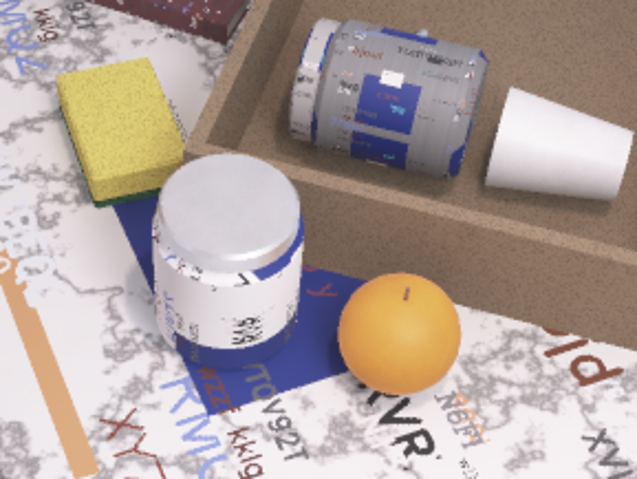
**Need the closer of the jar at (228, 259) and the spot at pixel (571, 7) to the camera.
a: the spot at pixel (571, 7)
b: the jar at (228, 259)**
b

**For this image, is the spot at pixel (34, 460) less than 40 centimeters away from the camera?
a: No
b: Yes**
a

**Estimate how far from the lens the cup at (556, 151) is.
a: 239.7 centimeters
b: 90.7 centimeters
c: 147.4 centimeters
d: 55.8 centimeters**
b

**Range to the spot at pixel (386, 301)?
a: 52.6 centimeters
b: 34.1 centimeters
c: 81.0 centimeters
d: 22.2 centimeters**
c

